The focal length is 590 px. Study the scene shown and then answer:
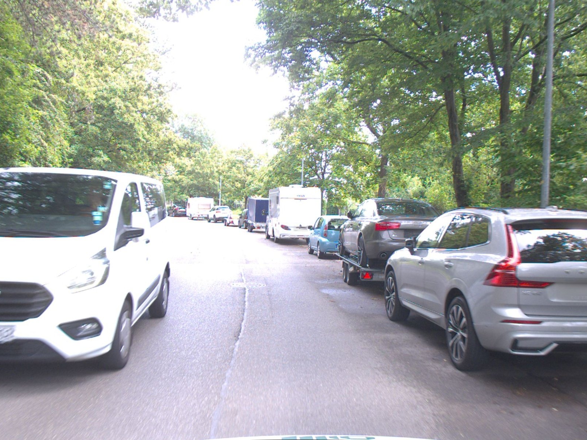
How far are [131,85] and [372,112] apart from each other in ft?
41.2

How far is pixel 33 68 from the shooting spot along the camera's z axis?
15538mm

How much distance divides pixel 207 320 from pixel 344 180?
3188cm

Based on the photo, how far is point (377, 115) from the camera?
58.8ft

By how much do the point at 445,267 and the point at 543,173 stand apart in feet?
14.3

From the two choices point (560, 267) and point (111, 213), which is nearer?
point (560, 267)

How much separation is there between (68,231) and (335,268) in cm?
1188

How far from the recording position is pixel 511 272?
5.56 metres

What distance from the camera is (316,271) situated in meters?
16.6

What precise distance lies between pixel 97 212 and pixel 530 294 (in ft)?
17.0

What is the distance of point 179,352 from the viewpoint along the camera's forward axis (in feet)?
21.9

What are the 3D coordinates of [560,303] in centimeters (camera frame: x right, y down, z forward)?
(242, 72, 535)

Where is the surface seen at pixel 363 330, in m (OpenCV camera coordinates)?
(0.96, 1.43, 8.06)

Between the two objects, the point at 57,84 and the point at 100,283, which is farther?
the point at 57,84

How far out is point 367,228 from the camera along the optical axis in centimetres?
1161

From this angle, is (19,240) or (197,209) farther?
(197,209)

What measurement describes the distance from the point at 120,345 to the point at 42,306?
96cm

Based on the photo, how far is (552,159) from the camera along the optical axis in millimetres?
10242

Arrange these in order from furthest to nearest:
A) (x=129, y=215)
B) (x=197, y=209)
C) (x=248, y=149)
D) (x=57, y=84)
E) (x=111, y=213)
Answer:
(x=197, y=209)
(x=248, y=149)
(x=57, y=84)
(x=111, y=213)
(x=129, y=215)

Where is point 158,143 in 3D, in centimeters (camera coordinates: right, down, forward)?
(-596, -321, 2616)

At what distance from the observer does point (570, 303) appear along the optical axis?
17.6 ft

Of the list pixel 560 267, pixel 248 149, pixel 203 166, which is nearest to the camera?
pixel 560 267

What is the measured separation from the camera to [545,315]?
5401mm
